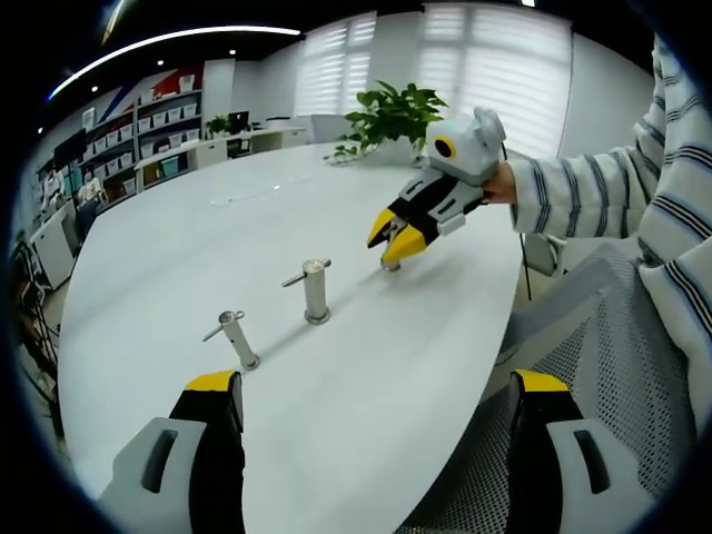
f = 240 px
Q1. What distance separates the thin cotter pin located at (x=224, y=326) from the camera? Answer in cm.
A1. 14.0

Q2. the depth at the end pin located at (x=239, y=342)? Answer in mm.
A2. 156

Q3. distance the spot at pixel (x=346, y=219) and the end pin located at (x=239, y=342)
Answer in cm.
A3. 31.2

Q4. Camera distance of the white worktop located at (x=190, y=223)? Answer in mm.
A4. 371

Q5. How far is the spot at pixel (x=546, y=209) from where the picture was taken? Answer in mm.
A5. 225

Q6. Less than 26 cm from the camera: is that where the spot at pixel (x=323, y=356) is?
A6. yes

